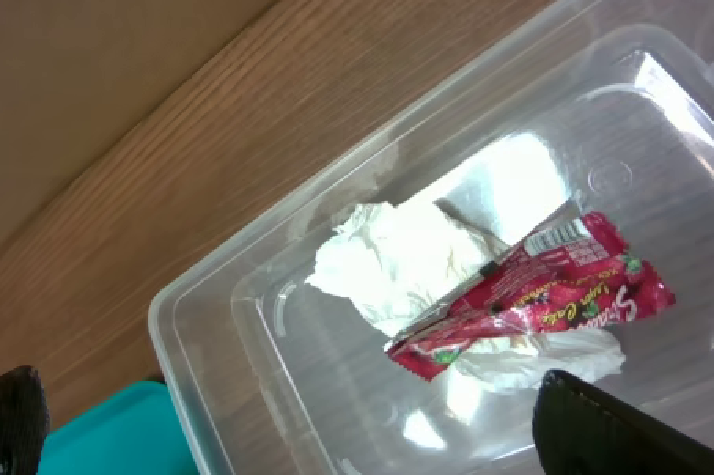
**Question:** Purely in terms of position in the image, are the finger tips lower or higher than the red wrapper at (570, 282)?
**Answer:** Lower.

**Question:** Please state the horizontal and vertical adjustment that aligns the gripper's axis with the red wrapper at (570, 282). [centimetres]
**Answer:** Right: 13.7 cm, down: 6.4 cm.

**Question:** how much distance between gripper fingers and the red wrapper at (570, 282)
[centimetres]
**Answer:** Roughly 20.6 cm.

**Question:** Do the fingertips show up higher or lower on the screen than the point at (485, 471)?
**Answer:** Higher.

